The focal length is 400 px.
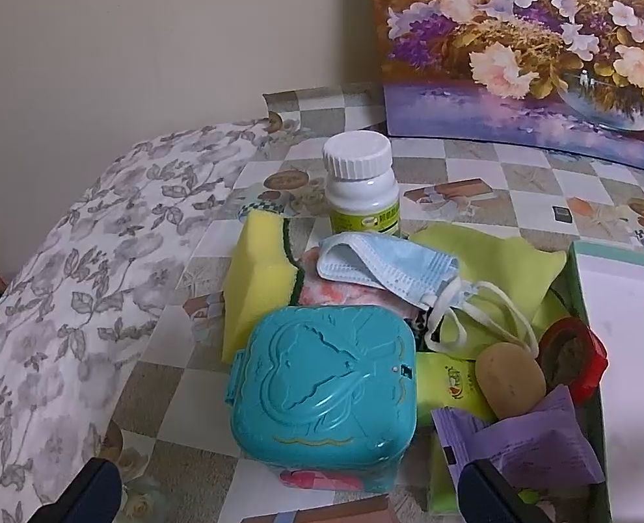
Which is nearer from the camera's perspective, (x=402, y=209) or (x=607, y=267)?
(x=607, y=267)

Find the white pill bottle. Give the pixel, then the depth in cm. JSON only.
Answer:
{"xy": [362, 184], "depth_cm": 28.8}

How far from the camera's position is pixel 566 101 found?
0.415m

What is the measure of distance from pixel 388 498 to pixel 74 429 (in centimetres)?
25.1

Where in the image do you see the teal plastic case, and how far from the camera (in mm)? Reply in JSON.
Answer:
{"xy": [323, 384], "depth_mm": 161}

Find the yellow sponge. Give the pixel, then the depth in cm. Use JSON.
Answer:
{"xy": [258, 286], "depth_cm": 21.6}

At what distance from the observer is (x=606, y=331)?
251 millimetres

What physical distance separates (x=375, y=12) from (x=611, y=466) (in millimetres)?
516

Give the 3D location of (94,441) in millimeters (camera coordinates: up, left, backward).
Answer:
(-132, 175, -247)

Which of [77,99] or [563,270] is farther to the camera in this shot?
[77,99]

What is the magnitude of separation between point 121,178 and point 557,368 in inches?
24.79

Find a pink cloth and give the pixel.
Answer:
[341,296]

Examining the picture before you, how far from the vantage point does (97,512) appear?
0.074 metres

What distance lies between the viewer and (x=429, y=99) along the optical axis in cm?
46.9

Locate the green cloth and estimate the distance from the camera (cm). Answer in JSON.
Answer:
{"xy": [491, 262], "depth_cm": 26.9}

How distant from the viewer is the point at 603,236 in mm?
329

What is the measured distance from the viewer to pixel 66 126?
0.707m

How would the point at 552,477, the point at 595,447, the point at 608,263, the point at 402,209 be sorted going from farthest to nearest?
the point at 402,209 → the point at 608,263 → the point at 595,447 → the point at 552,477

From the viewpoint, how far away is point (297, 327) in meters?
0.187

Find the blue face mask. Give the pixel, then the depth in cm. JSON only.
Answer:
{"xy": [387, 269], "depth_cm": 22.2}

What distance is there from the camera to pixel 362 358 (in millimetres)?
170

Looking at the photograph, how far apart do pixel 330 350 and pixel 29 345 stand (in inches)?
14.20

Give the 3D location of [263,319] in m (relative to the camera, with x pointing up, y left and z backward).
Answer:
(-0.029, 0.029, -0.197)
